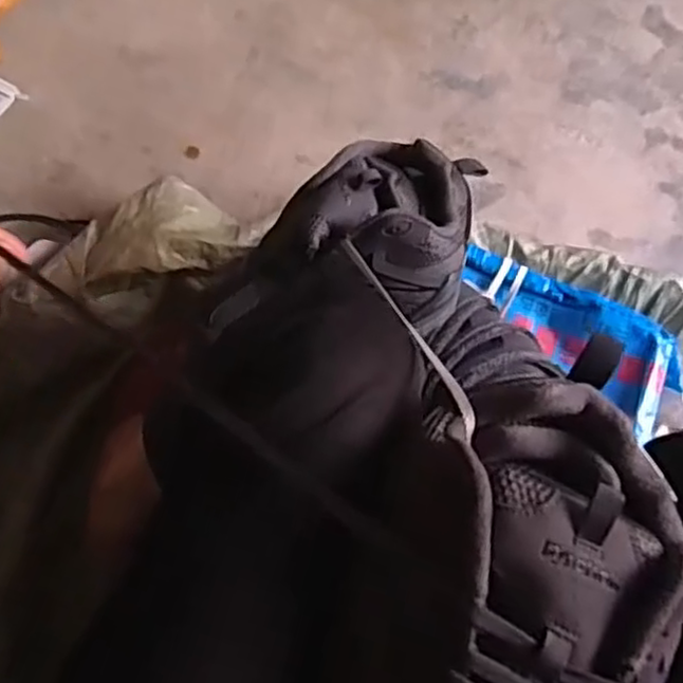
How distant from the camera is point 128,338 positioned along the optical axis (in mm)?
781

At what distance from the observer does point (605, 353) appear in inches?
14.19

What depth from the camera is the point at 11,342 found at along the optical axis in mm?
751

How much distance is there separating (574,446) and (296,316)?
0.479ft

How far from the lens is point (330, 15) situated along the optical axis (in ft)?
3.348

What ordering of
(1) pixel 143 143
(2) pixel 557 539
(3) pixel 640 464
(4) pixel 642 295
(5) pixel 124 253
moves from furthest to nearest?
1. (1) pixel 143 143
2. (4) pixel 642 295
3. (5) pixel 124 253
4. (3) pixel 640 464
5. (2) pixel 557 539

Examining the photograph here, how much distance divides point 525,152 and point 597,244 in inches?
6.11

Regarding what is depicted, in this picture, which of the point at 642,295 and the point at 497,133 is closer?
the point at 642,295

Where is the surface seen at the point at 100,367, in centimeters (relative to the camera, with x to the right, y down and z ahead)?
(-26.7, 2.7, 78.0)

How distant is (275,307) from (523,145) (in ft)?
2.286

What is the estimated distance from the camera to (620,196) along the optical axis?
0.967m

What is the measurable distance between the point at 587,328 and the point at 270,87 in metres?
0.539

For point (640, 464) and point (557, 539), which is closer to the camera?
point (557, 539)

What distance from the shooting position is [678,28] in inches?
42.02

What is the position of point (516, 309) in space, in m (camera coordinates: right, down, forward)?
(0.166, -0.035, 0.713)

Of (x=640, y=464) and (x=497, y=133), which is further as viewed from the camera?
(x=497, y=133)

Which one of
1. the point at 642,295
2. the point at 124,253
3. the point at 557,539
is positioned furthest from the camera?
the point at 642,295

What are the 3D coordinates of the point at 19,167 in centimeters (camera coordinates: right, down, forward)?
(-43.3, -23.2, 89.6)

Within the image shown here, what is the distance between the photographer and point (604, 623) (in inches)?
12.29

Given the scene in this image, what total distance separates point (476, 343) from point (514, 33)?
26.89 inches

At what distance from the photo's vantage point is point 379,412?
36.7cm

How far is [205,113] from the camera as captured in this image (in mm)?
942

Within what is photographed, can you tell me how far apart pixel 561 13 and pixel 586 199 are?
328 mm
